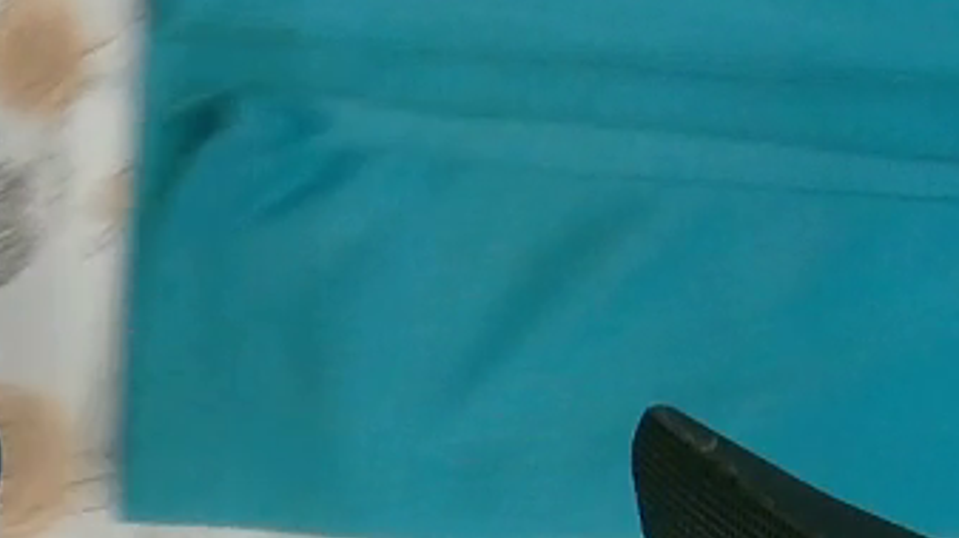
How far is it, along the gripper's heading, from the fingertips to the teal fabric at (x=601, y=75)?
around 16.3 centimeters
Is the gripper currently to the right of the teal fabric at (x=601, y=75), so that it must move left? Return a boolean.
false
